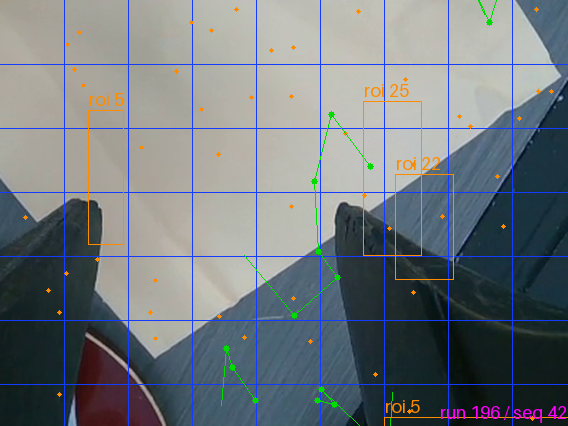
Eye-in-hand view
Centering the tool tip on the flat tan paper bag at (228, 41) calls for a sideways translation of 0.4 centimeters to the right.
